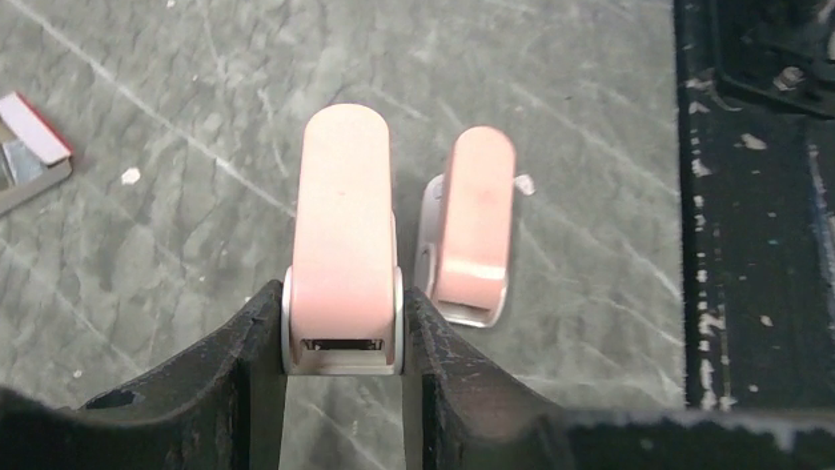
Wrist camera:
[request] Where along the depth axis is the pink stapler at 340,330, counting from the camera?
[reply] About 125 millimetres.
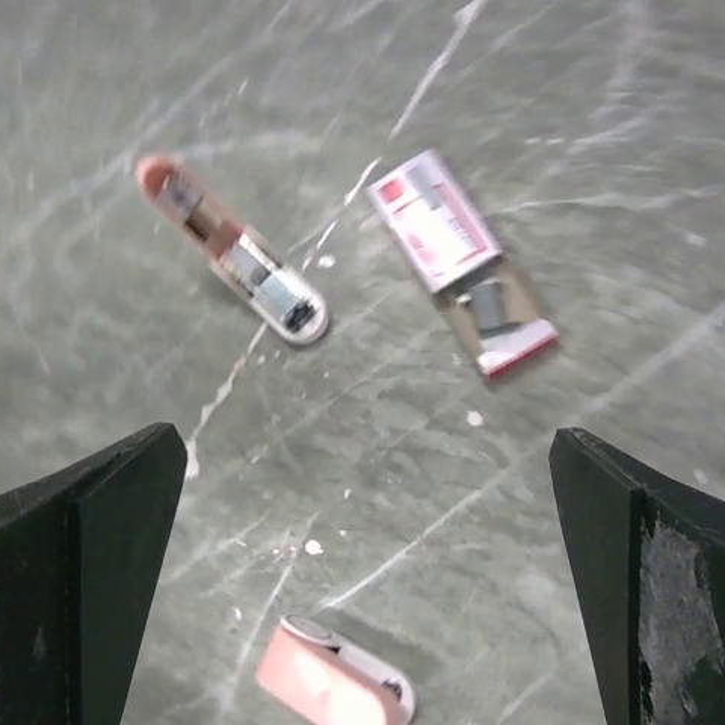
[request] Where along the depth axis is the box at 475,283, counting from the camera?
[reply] About 316 millimetres.
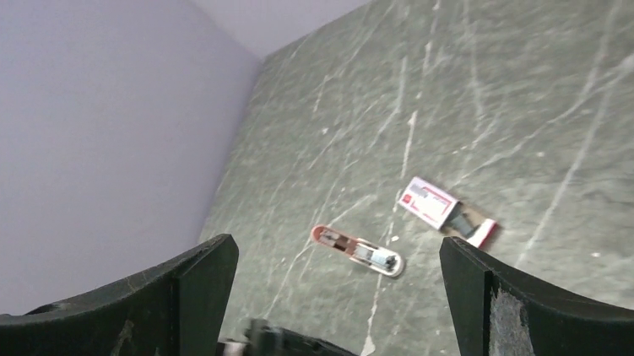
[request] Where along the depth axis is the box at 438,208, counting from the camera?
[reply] About 393 millimetres.
